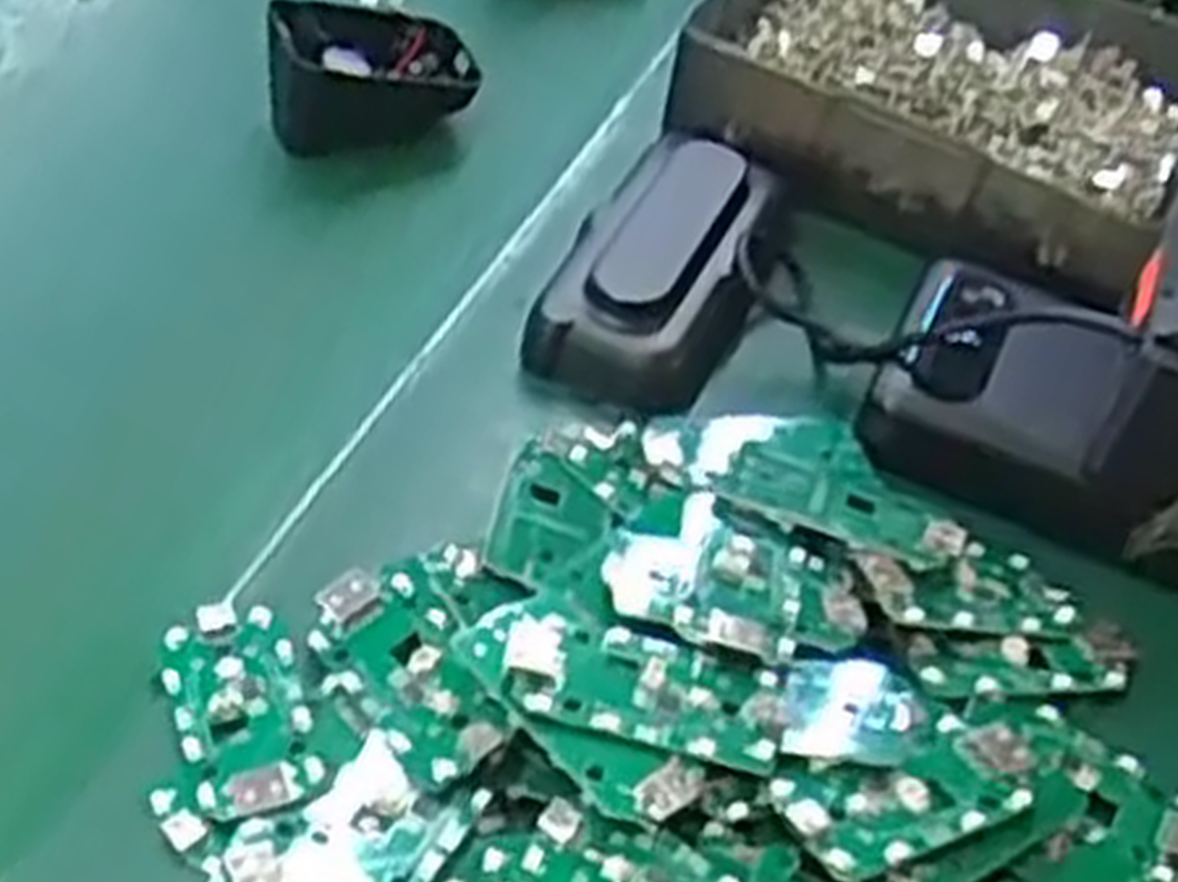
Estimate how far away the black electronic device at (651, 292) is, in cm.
54.0
